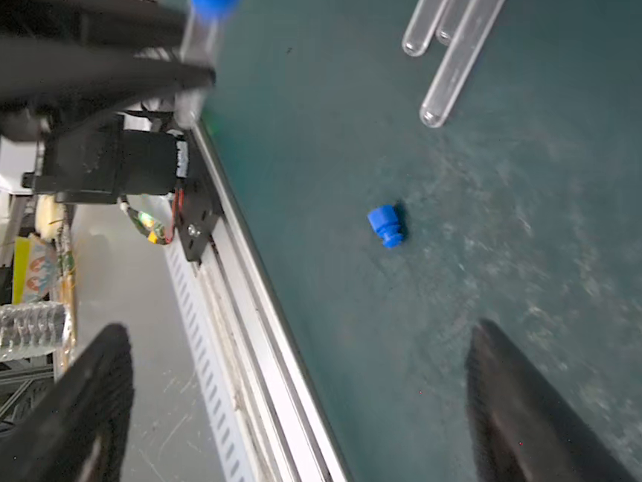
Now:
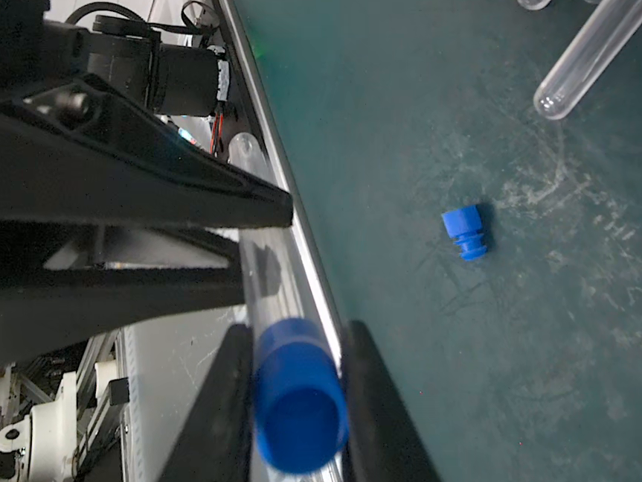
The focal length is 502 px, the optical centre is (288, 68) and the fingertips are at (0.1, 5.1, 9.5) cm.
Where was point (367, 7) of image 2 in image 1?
[303, 76]
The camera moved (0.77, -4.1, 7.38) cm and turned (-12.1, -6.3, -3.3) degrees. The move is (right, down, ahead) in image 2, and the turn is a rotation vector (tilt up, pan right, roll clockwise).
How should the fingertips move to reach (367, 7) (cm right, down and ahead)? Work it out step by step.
Same point in image 1: (303, 76)
Lens distortion: small, but non-square pixels can throw off triangulation
Depth ≈ 31.2 cm
Right of the camera ≈ 4.9 cm
Down from the camera ≈ -3.5 cm
From the fingertips = (right, down, depth) - fingertips = (4.9, -3.5, 31.2) - (0.1, 5.1, 9.5) = (4.8, -8.6, 21.7) cm
Is that point where the fingertips would close? no
